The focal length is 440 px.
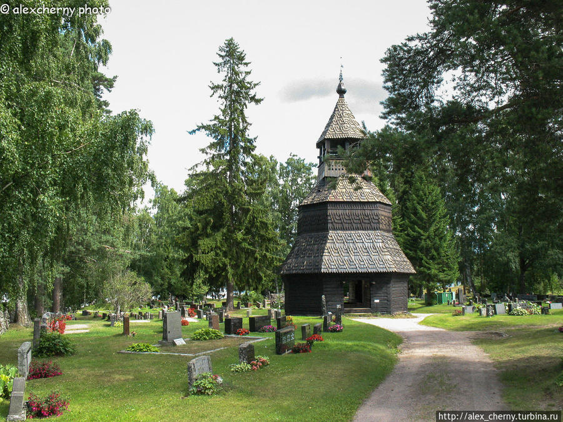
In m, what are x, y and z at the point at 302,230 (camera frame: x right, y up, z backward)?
(1.63, -1.51, -34.09)

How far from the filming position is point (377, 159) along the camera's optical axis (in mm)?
12508

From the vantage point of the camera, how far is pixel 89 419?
833 cm

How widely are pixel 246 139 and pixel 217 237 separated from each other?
29.8 ft

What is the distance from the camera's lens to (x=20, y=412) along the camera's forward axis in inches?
327

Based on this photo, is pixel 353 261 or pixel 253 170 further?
pixel 253 170

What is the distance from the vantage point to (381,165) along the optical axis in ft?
41.1

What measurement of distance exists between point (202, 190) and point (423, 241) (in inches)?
884

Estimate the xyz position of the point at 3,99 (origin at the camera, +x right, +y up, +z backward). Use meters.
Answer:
(-6.85, 2.76, -10.77)

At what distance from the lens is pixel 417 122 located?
1195cm

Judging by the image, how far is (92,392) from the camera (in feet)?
33.7

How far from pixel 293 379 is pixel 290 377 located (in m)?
0.23

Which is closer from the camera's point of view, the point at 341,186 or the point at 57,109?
the point at 57,109

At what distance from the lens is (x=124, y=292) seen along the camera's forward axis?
33500mm

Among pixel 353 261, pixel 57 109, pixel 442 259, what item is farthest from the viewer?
pixel 442 259

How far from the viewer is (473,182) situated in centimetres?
1258

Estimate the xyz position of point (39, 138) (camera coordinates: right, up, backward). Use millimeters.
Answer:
(-6374, 1908, -11492)

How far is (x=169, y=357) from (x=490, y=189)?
11.5 m

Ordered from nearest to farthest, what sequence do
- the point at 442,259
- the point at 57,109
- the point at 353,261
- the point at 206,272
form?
1. the point at 57,109
2. the point at 353,261
3. the point at 206,272
4. the point at 442,259

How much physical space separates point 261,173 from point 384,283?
15367 millimetres

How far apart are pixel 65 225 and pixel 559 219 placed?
1544 centimetres

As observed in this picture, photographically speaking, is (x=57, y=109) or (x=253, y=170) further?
(x=253, y=170)

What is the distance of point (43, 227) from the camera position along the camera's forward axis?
459 inches
